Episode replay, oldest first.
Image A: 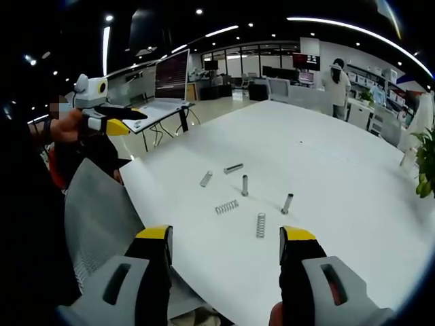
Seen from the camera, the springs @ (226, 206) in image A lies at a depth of 31.9 centimetres.
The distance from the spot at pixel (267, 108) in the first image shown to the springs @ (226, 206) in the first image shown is 82.1 centimetres.
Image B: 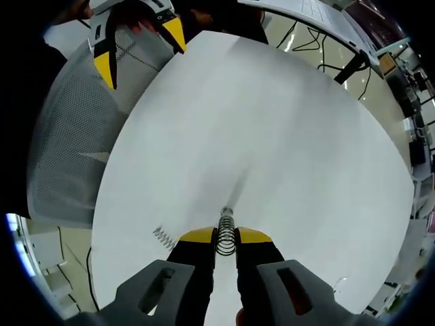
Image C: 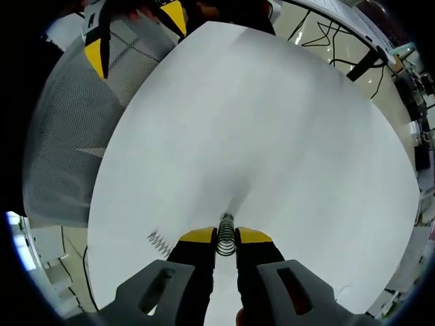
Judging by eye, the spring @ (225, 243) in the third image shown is 10.4 centimetres from the camera.
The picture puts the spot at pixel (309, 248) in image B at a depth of 18.6 centimetres.
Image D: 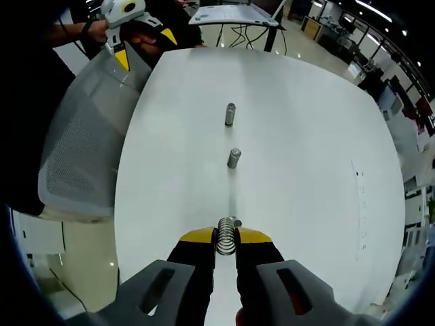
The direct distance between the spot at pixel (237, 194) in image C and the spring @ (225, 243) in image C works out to 7.8 centimetres.
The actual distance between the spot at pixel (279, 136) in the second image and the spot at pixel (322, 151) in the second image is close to 9.0 centimetres.
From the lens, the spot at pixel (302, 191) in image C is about 17.2 centimetres away.
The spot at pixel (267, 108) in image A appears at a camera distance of 90.6 centimetres.
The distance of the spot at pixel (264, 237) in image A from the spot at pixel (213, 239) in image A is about 10.0 centimetres.
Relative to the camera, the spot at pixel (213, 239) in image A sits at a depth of 25.8 centimetres.
